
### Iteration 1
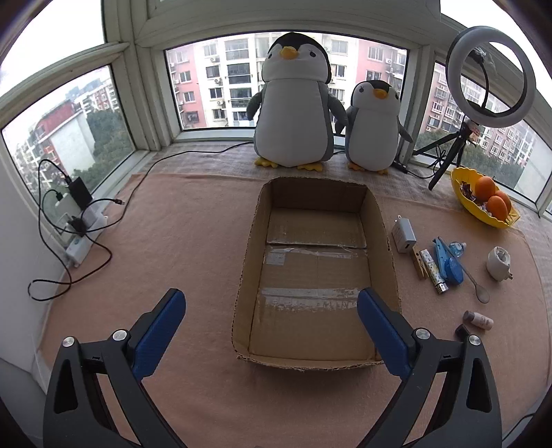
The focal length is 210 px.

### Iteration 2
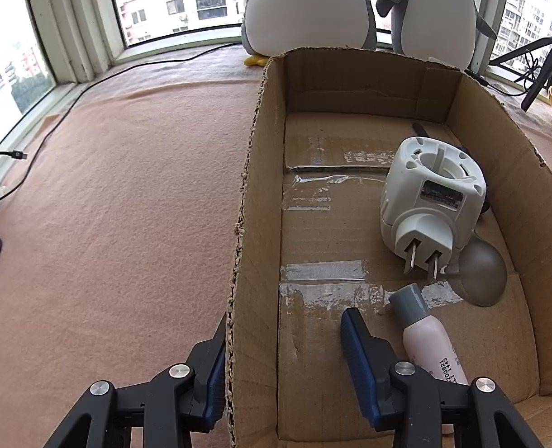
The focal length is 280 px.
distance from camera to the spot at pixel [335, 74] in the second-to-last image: 39.3 centimetres
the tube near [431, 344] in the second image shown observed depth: 9.6 centimetres
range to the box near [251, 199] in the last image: 10.5 centimetres
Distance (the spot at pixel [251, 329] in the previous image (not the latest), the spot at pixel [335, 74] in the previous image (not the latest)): 54.7 centimetres
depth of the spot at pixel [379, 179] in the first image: 43.2 centimetres
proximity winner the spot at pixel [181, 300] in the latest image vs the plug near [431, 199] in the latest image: the plug near [431, 199] in the latest image
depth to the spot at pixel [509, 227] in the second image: 14.0 centimetres
